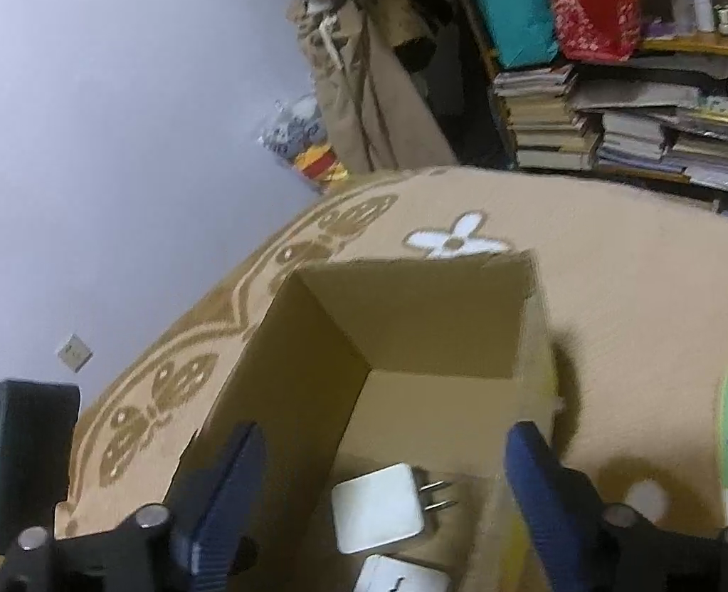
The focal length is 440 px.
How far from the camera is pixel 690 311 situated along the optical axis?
9.38 inches

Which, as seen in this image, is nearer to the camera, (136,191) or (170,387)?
(170,387)

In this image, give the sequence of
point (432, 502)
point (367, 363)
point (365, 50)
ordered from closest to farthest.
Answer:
point (432, 502)
point (367, 363)
point (365, 50)

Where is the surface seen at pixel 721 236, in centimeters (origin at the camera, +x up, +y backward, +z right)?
(5.3, -26.9, 29.0)

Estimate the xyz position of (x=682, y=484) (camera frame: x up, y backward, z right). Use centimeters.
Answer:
(-9.8, -17.0, 16.7)

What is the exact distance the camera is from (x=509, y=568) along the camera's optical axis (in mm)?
152

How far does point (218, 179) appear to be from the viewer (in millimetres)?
1194

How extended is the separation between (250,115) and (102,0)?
0.59 metres

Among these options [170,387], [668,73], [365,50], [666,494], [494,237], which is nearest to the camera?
[666,494]

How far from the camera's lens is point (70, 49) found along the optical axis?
0.83 meters

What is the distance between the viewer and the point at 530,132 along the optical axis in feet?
3.23

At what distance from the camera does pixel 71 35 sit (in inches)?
32.33

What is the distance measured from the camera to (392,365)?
0.974 ft

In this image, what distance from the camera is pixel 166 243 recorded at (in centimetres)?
116.1

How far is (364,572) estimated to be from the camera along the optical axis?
199 mm

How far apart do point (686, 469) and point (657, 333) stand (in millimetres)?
97

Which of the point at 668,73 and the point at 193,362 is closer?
the point at 193,362

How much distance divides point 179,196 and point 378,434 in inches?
42.79

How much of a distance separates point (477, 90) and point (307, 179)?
0.57 m

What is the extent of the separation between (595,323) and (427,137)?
0.93 meters

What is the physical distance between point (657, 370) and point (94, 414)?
0.60 meters

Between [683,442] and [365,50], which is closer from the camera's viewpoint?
[683,442]

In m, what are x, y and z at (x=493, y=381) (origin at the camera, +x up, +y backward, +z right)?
(-0.054, -0.265, 0.082)
